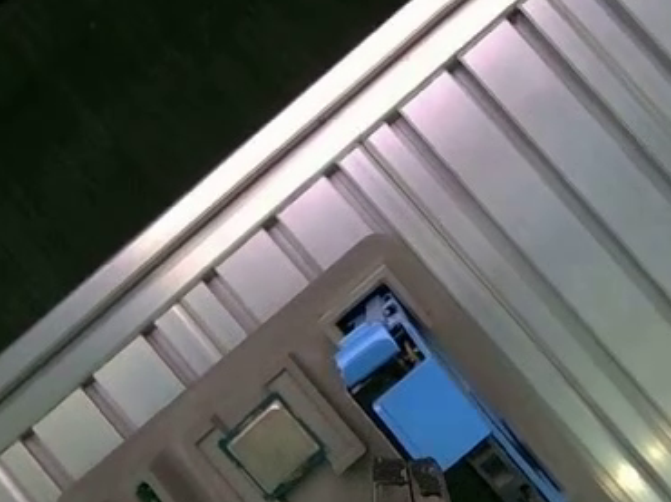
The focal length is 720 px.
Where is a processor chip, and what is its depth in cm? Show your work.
Pixel: (271, 444)
Endpoints: (247, 419), (302, 478)
Apparent span = sqrt((302 - 247)**2 + (478 - 419)**2) = 81 px
True span ~ 3.7 cm
Distance = focal length * true span / apparent span = 720 * 3.7 / 81 = 32.9 cm
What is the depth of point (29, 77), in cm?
117.0
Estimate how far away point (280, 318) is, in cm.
34.4
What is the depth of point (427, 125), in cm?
35.4
